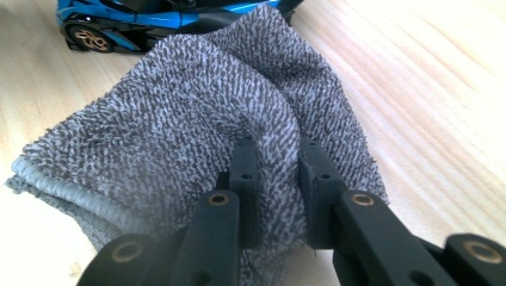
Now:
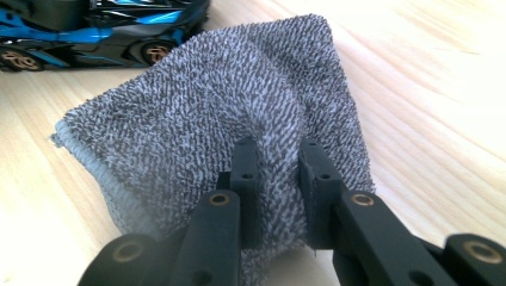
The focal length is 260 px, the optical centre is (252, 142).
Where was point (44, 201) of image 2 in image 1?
hidden
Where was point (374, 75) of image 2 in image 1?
[481, 93]
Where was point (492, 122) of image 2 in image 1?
out of view
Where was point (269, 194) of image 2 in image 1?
moved
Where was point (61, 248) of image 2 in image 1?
hidden
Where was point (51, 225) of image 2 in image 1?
hidden
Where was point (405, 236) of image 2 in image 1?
on the gripper
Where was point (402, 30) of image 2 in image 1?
out of view
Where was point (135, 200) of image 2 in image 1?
hidden
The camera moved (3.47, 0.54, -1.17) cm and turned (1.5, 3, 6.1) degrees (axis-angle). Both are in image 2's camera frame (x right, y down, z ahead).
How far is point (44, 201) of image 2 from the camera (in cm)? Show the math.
Match in image 1: hidden, so can't triangulate
Depth ≈ 13.1 cm
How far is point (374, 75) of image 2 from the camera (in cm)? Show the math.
Match in image 1: (481, 93)
Lens distortion: small
With the camera's turn undone = (481, 93) rotated by (-1.5, -3, -6.1) degrees = (451, 80)
Parallax in x = 451 - 374 = 77 px
Pixels from centre = 451 - 252 = 199 px
Depth = (focal length · move right - pixels from centre · move ahead) / parallax = (260 · 3.47 - 199 · (-1.17)) / 77 = (902.2 - (-232.83)) / 77 = 1135.03 / 77 = 14.7 cm
